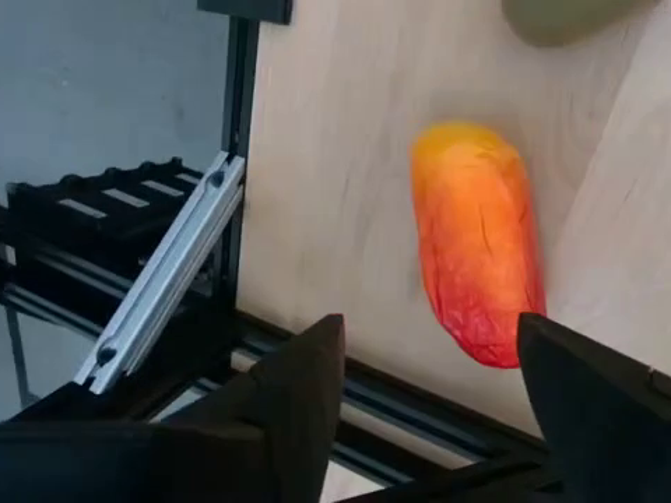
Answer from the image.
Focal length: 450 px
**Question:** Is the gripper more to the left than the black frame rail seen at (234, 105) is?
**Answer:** no

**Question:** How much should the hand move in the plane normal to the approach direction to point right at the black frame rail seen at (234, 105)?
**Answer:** left by 10.1 centimetres, then up by 4.4 centimetres

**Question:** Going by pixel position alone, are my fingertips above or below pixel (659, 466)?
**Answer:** above

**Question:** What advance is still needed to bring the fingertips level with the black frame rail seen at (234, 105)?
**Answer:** 18.3 centimetres

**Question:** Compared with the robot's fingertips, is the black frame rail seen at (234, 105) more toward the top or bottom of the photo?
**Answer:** top

